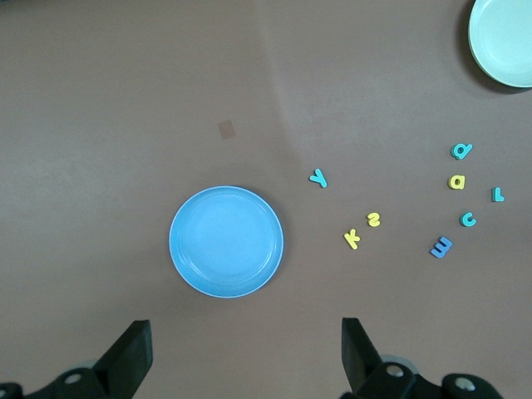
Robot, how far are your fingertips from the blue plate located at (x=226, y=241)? It's 16.5 in.
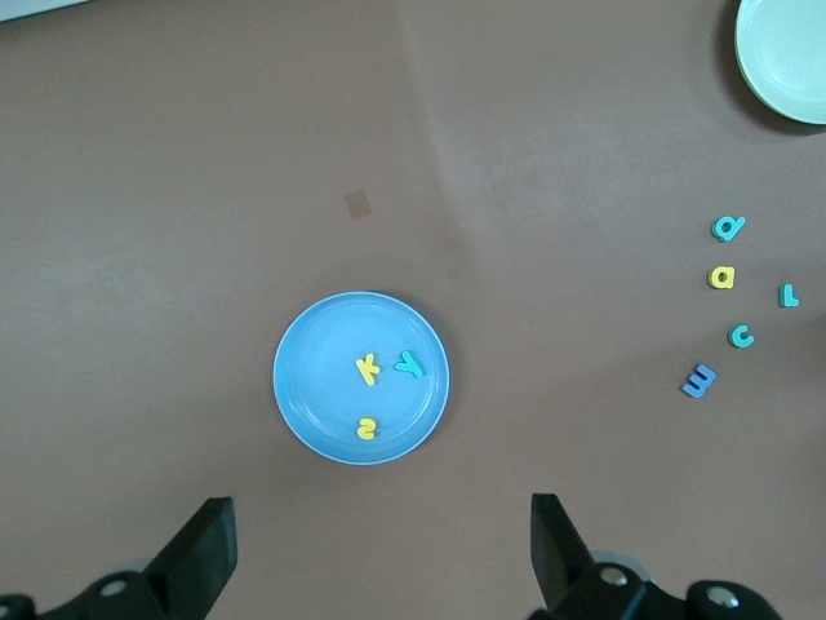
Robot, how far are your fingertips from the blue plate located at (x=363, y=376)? It's 16.4 in.
